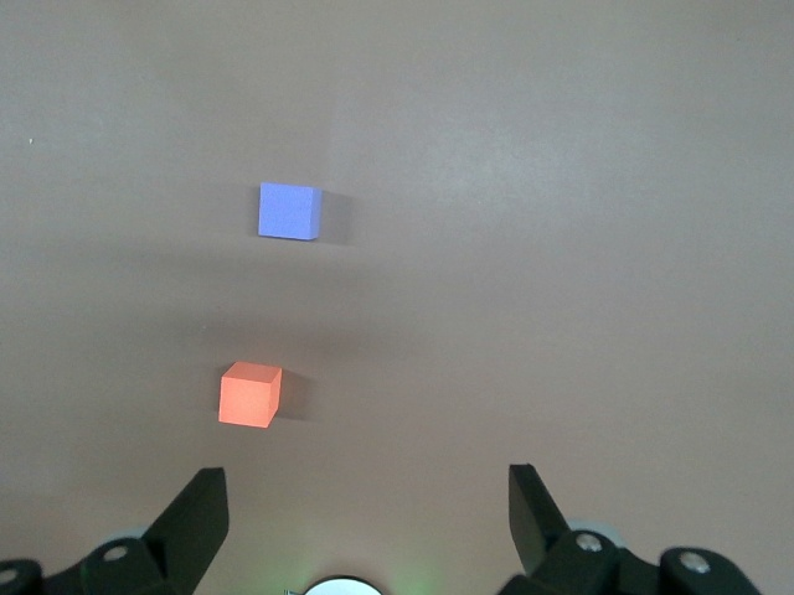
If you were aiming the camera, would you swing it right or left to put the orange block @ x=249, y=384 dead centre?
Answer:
left
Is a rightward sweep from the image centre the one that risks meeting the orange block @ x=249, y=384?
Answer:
no
